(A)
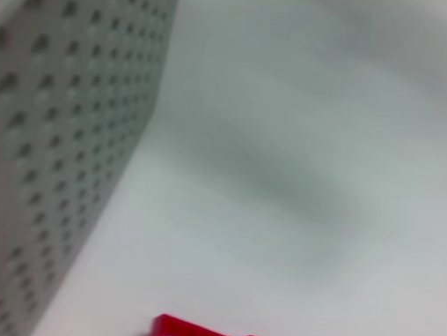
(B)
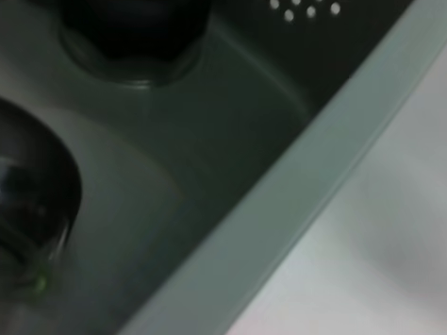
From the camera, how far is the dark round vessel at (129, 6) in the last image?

About 25.7 cm from the camera.

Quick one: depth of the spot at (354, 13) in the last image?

About 26.7 cm from the camera.

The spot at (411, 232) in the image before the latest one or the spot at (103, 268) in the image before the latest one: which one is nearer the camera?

Looks like the spot at (103, 268) in the image before the latest one.

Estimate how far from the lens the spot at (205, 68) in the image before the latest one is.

Roughly 27.3 cm.

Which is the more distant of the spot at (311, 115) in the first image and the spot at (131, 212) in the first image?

The spot at (311, 115) in the first image, it's more distant.

